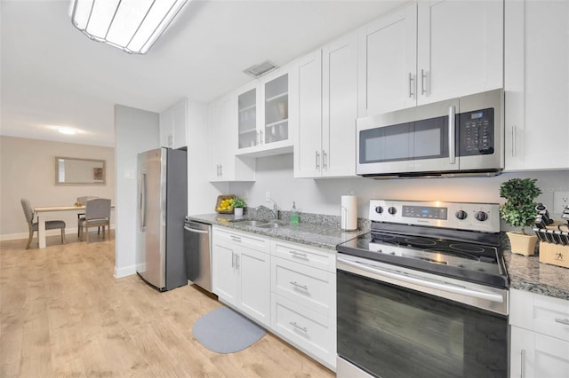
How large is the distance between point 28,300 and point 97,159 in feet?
16.7

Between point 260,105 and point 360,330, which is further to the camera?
point 260,105

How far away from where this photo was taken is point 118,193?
3.30 metres

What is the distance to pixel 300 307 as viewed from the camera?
1.71 m

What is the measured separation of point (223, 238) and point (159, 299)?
108 centimetres

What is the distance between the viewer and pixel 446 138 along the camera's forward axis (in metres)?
1.36

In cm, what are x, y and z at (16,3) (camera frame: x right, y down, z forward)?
(-169, -117, 152)

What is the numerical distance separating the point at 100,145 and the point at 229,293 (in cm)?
649

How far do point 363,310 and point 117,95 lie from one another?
11.5 ft

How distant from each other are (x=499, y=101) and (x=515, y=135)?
0.19m

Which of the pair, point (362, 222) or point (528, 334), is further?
point (362, 222)

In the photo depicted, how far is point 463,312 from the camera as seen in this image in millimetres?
1053

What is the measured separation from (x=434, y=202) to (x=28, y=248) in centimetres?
693

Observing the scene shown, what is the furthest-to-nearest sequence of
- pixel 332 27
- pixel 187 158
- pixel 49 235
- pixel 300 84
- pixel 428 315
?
pixel 49 235 → pixel 187 158 → pixel 300 84 → pixel 332 27 → pixel 428 315

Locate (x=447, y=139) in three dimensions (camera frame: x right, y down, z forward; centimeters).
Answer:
(91, -28, 136)

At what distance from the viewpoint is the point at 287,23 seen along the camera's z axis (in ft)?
5.59

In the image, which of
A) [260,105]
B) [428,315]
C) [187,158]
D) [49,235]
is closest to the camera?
[428,315]

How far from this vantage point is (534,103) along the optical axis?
115 cm

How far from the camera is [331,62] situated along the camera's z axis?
6.21 feet

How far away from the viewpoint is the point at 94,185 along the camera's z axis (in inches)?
262

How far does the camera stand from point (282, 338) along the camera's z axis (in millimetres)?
1920

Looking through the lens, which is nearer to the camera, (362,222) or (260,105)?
(362,222)

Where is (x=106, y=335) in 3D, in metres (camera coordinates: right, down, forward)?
(-1.48, 1.23, 2.02)
